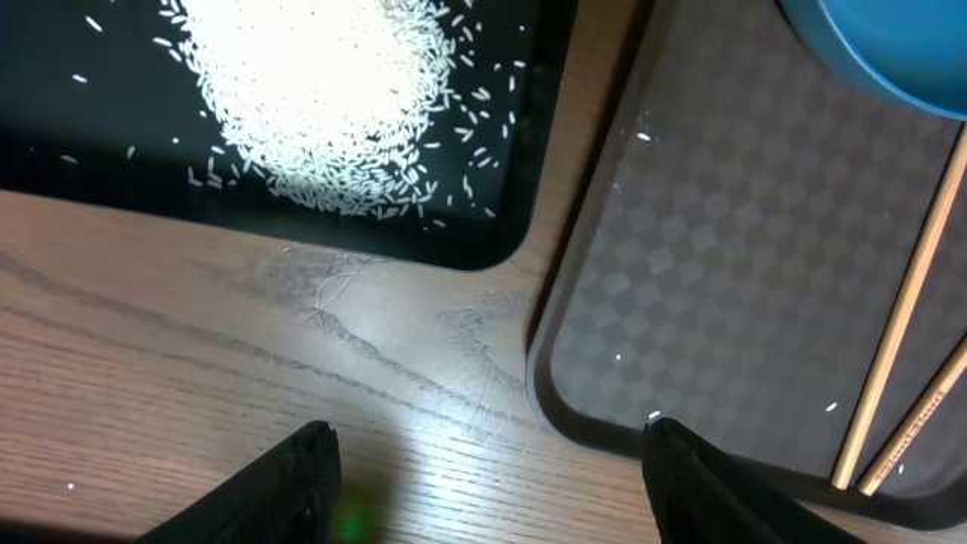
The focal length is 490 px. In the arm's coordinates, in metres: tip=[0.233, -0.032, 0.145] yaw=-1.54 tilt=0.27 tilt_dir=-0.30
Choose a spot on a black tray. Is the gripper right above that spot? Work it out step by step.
Black tray: pixel (65, 118)
Where the gripper would land: (457, 276)
Offset right in the picture ≈ -0.175 m
Offset up in the picture ≈ 0.073 m
Picture right, in the arm's axes = (cos(yaw), sin(yaw)) = (cos(-1.54), sin(-1.54)) = (0.031, -1.000)
Picture up, in the arm's axes = (-sin(yaw), cos(yaw)) = (1.000, 0.031)
Move = offset right × picture right + offset up × picture up = -0.175 × (0.031, -1.000) + 0.073 × (1.000, 0.031) = (0.068, 0.177) m
New position = tip + move = (0.233, -0.032) + (0.068, 0.177) = (0.301, 0.145) m
Length of the move = √(0.068² + 0.177²) = 0.190 m
Lined up (within 0.02 m)? 0.190 ≥ 0.02, so no
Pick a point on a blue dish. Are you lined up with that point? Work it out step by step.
Blue dish: pixel (892, 43)
Where the gripper would land: (457, 276)
Offset right in the picture ≈ 0.208 m
Offset up in the picture ≈ 0.116 m
Picture right, in the arm's axes = (cos(yaw), sin(yaw)) = (cos(-1.54), sin(-1.54)) = (0.031, -1.000)
Picture up, in the arm's axes = (-sin(yaw), cos(yaw)) = (1.000, 0.031)
Move = offset right × picture right + offset up × picture up = 0.208 × (0.031, -1.000) + 0.116 × (1.000, 0.031) = (0.122, -0.204) m
New position = tip + move = (0.233, -0.032) + (0.122, -0.204) = (0.355, -0.236) m
Length of the move = √(0.122² + (-0.204)²) = 0.238 m
Lined up (within 0.02 m)? 0.238 ≥ 0.02, so no
